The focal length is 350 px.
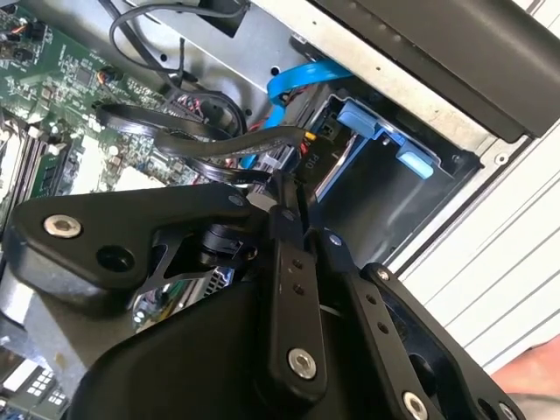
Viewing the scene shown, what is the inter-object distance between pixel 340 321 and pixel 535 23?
124mm

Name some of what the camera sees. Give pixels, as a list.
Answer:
- black cable (219, 144)
- blue data cable (293, 82)

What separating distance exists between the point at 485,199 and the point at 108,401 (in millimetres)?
341

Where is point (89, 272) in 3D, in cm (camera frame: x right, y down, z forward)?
(-3.6, 1.2, 6.5)

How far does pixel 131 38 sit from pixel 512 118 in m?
0.276

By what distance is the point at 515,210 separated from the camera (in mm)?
314

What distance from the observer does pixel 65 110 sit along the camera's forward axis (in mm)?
301

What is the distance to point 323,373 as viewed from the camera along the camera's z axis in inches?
2.60

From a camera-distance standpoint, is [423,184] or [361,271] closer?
[361,271]

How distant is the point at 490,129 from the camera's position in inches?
5.16

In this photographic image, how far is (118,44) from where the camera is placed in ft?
0.936

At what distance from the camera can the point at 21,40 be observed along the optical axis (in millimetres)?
281

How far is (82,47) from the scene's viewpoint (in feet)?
0.914

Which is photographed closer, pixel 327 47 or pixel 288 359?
pixel 288 359

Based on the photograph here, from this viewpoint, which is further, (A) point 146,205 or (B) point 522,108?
(B) point 522,108

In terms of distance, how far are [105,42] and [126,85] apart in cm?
4.0

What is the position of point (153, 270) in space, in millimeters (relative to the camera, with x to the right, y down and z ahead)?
(-33, 17, 92)

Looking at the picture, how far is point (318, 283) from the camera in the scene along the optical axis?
113mm
